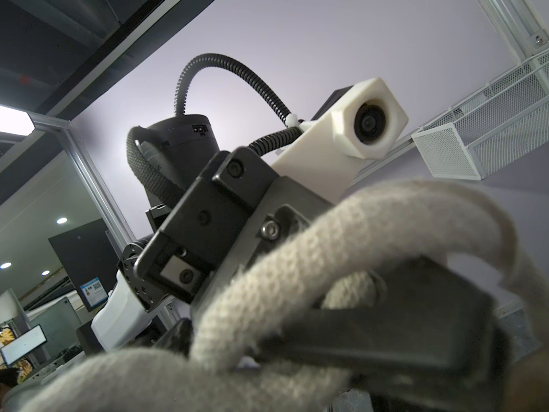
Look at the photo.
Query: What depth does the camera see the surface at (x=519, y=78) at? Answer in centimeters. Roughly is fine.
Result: roughly 46 centimeters
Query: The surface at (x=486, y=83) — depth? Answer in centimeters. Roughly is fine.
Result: roughly 49 centimeters
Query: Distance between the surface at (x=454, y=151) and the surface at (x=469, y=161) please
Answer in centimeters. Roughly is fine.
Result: roughly 3 centimeters
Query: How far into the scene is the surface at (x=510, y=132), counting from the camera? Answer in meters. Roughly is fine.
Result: roughly 0.35 meters
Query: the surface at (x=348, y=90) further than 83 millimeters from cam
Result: yes
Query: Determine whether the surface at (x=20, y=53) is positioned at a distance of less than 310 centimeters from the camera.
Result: yes
